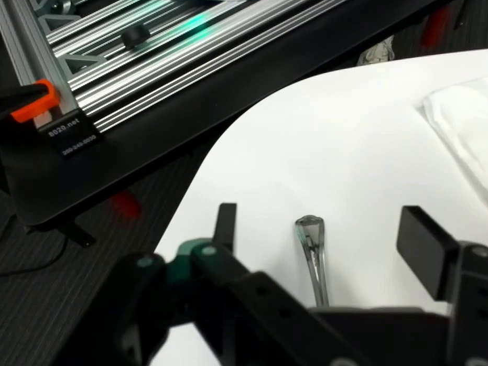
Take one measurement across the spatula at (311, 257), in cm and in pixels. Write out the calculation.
True size ≈ 5.5 cm
Endpoints: (309, 215), (314, 295)
Size in the image = √((314 − 309)² + (295 − 215)²) = 80 px
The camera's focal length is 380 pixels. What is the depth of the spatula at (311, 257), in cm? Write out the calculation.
Depth = focal length × true size ÷ size in the image = 380 × 5.5 ÷ 80 = 26.1 cm
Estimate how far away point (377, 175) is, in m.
0.281
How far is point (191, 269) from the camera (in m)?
0.118
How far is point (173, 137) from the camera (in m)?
0.329
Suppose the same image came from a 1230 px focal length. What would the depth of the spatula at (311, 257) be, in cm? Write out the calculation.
Depth = focal length × true size ÷ size in the image = 1230 × 5.5 ÷ 80 = 84.6 cm
